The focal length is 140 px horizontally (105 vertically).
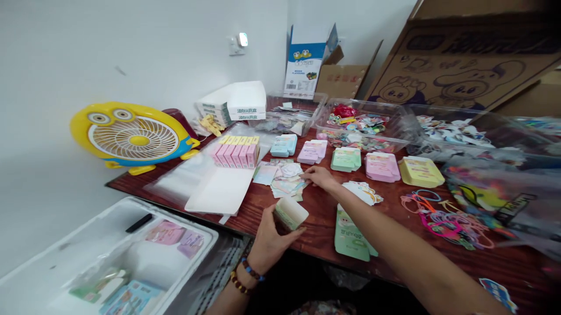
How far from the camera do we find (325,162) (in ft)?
1.75

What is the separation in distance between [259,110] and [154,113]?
12.26 inches

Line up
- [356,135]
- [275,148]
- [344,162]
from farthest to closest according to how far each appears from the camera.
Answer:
1. [356,135]
2. [275,148]
3. [344,162]

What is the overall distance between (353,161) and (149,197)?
686 mm

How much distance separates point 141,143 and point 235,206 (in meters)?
0.38

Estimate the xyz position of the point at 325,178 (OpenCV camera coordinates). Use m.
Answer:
(0.132, 0.077, 0.364)

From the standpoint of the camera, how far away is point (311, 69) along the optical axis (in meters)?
0.86

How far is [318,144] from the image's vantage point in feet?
1.77

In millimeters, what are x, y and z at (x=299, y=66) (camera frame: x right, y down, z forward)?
(152, -772, 875)

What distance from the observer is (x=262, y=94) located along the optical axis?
541mm

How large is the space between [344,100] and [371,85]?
0.704 ft

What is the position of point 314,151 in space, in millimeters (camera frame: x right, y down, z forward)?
(140, -26, 504)

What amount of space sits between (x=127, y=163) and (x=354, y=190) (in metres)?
0.78

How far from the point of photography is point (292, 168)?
471 mm

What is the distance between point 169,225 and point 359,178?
82.1cm

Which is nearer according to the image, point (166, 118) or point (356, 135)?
point (166, 118)

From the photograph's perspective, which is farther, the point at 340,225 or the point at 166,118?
the point at 166,118

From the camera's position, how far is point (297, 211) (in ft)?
0.85

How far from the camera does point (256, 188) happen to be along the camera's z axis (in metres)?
0.44

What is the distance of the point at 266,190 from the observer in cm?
42.8

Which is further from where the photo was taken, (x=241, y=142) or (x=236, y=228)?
(x=241, y=142)

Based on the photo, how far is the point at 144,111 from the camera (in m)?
0.38

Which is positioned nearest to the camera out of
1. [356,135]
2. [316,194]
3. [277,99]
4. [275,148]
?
[316,194]
